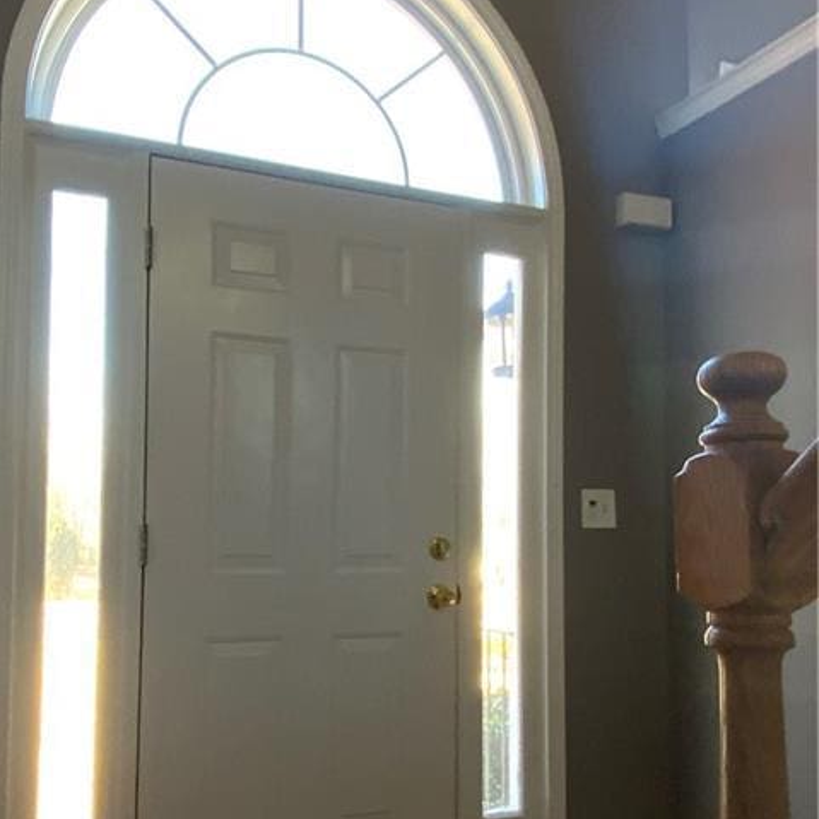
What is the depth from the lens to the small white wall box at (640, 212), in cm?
270.9
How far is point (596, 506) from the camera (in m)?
2.650
